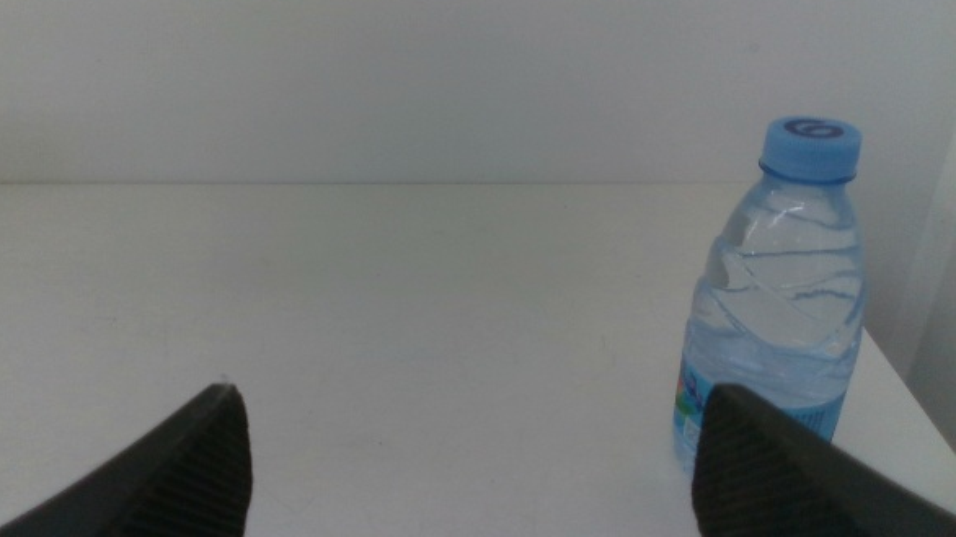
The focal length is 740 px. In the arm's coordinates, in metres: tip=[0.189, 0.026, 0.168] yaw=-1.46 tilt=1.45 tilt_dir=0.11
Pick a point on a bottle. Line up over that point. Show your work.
Bottle: at (772, 333)
Going straight down, the gripper lands: below the image
Error right in the image ≈ 0.116 m
Error up in the image ≈ 0.135 m
Image right, in the arm's axes = (cos(yaw), sin(yaw)) = (cos(-1.46), sin(-1.46)) = (0.111, -0.994)
Image up, in the arm's axes = (-sin(yaw), cos(yaw)) = (0.994, 0.111)
Move = error right · image right + error up · image up = 0.116 · (0.111, -0.994) + 0.135 · (0.994, 0.111) = (0.147, -0.100) m
Target = tip + move = (0.189, 0.026) + (0.147, -0.100) = (0.336, -0.074) m
Distance to move = √(0.147² + (-0.100)²) = 0.178 m
Lined up before moving (within 0.02 m)? 0.178 ≥ 0.02, so no
